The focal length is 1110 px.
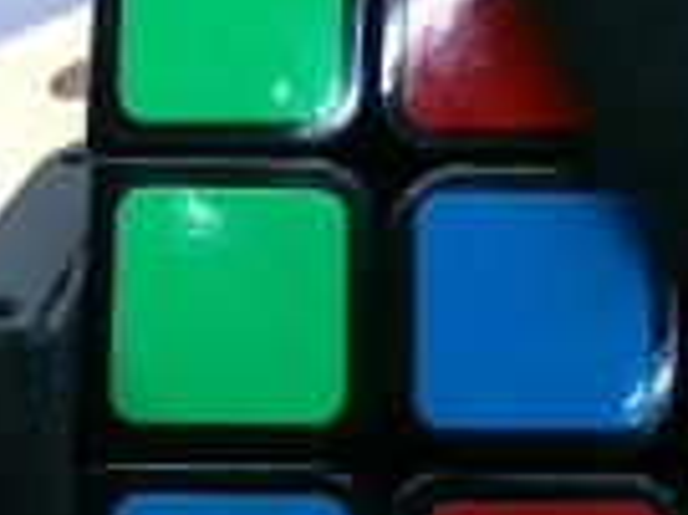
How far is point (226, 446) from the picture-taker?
76 mm

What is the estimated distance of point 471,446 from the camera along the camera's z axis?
0.075 m

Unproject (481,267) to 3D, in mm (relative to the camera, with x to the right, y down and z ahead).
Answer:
(9, 1, 75)

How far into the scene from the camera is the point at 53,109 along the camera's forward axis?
1.546 ft

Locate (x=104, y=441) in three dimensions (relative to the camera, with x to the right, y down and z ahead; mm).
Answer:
(-16, 12, 76)

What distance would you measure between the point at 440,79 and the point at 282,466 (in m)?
0.028

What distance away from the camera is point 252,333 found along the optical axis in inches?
2.98

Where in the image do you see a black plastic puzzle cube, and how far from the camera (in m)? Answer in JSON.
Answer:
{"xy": [537, 344], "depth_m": 0.074}

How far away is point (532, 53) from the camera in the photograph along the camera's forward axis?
0.075 meters

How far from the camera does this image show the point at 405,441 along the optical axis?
7.5 cm

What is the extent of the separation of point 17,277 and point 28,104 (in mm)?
423

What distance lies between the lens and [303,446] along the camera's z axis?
0.075 meters

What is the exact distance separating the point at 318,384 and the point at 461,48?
25 millimetres

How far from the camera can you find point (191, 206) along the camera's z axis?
0.249 feet
